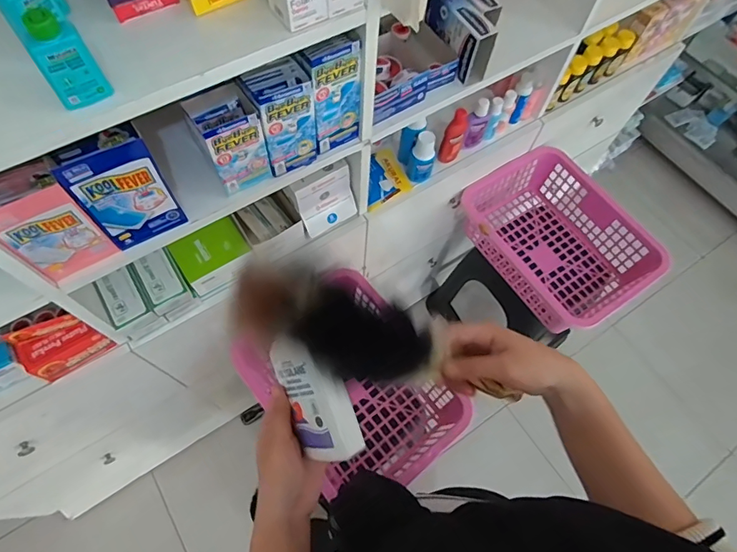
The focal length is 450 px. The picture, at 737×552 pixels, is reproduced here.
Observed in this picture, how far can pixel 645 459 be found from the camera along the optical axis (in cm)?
40.4

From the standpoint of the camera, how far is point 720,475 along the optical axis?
1.828 m

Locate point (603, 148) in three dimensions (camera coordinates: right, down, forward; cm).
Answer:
(86.3, -47.0, 165.8)

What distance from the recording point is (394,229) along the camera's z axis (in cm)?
146.4

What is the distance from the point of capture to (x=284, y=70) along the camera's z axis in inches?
22.97

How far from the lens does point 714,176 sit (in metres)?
1.719

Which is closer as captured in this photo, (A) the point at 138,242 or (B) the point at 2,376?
(A) the point at 138,242

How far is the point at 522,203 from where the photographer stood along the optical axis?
1.206m

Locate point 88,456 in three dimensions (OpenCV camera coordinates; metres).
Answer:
(-0.658, 0.424, 1.058)

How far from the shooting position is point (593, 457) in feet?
1.369

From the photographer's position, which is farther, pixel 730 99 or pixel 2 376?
pixel 730 99

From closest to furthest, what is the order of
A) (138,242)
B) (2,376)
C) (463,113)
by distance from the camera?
1. (138,242)
2. (2,376)
3. (463,113)

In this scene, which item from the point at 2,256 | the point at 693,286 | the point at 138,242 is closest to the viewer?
the point at 2,256

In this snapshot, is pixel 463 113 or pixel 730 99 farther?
pixel 730 99

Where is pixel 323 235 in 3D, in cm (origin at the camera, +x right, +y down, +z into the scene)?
(-8.8, -7.9, 88.0)

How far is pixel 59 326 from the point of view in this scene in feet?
2.313

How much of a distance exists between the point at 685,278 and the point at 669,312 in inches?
6.17

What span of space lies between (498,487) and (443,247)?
0.709m

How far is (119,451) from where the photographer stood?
1.116 metres

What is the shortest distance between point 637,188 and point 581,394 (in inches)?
67.49

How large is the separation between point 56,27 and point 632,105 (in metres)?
1.572

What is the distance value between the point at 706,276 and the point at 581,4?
1.260 metres

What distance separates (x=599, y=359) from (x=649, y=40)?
1.011m
